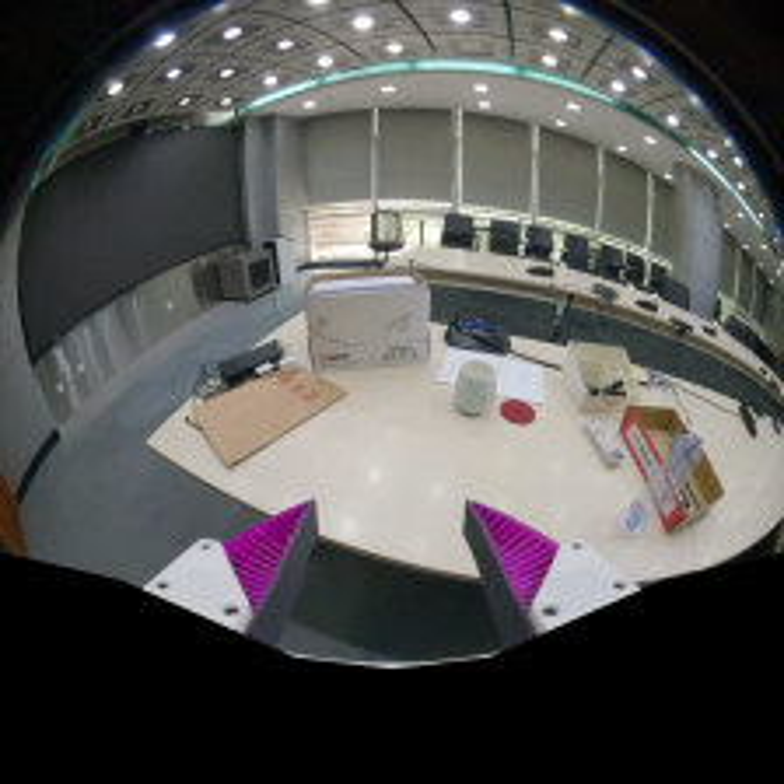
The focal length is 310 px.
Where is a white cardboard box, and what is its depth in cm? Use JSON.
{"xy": [355, 320], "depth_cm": 74.6}
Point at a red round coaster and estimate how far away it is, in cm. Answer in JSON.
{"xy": [516, 411], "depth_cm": 69.3}
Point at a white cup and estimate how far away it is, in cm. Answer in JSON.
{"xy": [474, 390], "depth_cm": 63.5}
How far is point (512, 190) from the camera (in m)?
4.13
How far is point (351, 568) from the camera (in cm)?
108.1
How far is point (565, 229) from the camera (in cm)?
431.9
